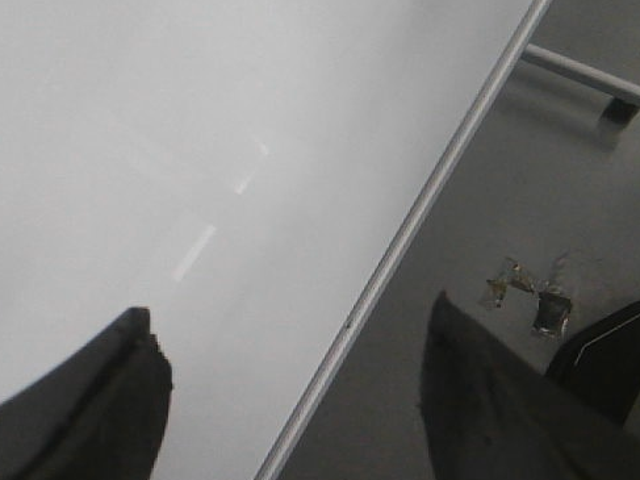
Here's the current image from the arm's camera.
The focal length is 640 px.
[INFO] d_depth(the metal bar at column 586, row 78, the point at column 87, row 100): 759 mm
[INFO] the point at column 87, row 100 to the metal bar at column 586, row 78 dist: 946 mm
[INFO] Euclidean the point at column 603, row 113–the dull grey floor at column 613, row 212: 174 mm
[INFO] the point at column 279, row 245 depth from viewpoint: 382 mm
